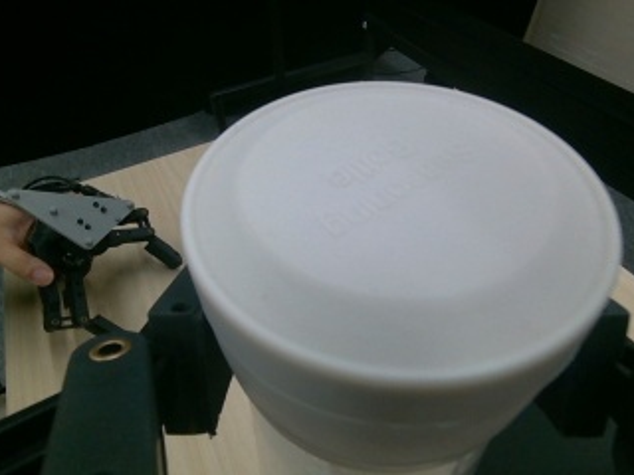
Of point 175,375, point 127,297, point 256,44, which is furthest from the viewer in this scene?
point 256,44

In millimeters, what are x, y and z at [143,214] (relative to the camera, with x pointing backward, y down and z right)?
(-457, -24, -182)

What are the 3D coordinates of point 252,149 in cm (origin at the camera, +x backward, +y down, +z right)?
(-7.1, -1.4, -1.0)

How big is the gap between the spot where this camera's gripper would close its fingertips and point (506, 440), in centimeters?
30.9

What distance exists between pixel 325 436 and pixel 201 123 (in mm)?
1738

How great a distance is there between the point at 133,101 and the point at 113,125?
103 millimetres

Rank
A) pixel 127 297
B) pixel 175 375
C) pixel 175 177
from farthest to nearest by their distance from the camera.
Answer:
pixel 175 177, pixel 127 297, pixel 175 375

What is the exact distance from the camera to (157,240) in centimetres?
45.8

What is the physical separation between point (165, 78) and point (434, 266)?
4.986ft

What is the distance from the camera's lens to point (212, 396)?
0.078m

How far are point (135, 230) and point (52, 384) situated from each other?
158 millimetres

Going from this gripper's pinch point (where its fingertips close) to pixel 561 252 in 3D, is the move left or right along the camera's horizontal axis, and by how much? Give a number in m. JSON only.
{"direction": "right", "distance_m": 0.021}

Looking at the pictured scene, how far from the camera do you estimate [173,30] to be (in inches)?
51.62

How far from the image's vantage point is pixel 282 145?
0.071 m

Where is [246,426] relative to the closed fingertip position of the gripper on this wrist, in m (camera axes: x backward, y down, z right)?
(-0.246, 0.151, -0.070)

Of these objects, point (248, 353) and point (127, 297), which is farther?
point (127, 297)

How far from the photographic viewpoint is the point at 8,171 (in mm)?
1476

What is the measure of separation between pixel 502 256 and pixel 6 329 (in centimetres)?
50.3

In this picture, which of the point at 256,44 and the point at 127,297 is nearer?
the point at 127,297

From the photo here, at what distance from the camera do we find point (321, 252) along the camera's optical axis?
0.057 metres

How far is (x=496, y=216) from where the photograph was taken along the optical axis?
61mm

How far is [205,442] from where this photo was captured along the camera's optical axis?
1.150ft

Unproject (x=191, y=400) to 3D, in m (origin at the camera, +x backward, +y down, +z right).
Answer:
(-0.076, 0.029, -0.022)

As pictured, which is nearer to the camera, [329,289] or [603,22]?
[329,289]

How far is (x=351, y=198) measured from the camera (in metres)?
0.063

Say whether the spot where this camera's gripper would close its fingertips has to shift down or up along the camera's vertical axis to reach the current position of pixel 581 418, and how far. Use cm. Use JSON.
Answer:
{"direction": "down", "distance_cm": 2.5}
